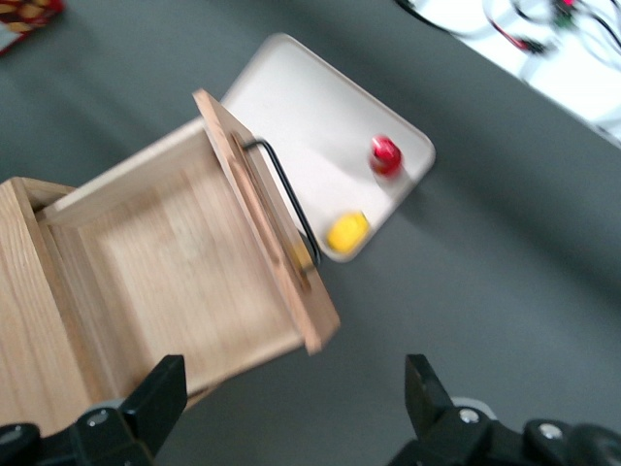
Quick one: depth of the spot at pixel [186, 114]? 74.5 cm
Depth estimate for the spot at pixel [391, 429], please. 64.7 cm
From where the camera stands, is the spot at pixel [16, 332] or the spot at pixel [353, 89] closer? The spot at pixel [16, 332]
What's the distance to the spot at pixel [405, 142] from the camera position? 65.4 cm
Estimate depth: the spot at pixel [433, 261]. 64.1 cm
